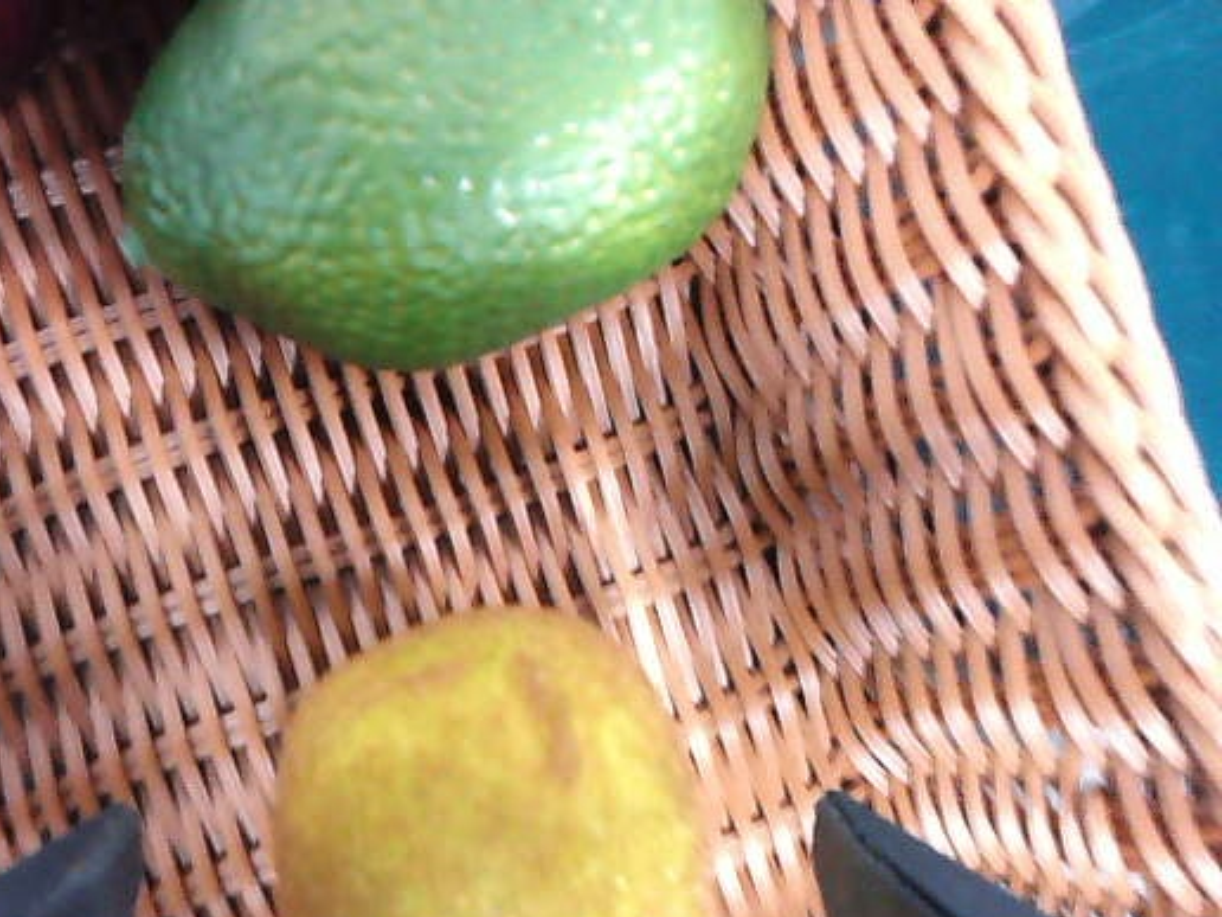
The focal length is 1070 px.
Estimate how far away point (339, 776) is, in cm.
12.7
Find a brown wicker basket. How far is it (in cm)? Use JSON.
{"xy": [50, 522], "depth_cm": 16.9}
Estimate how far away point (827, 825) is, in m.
0.117
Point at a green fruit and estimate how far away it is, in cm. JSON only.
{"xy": [403, 183], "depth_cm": 12.1}
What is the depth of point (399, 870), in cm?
12.3
